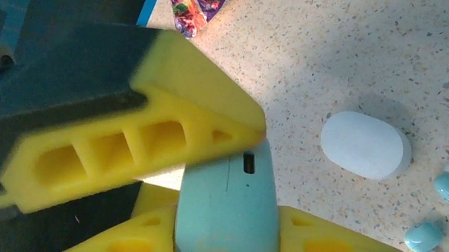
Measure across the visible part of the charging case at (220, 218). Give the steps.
Physical span ≈ 2.4 cm
Edge pixels: (175, 218), (278, 218)
Span in the image = 278 - 175 = 103 px
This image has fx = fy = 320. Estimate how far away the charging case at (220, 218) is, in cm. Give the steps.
Distance = focal length * physical span / span in the image = 320 * 2.4 / 103 = 7.5 cm
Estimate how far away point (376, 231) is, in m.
0.219
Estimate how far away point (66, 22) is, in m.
0.544
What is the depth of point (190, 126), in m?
0.077
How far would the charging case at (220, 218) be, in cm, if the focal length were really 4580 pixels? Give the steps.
Distance = focal length * physical span / span in the image = 4580 * 2.4 / 103 = 106.7 cm
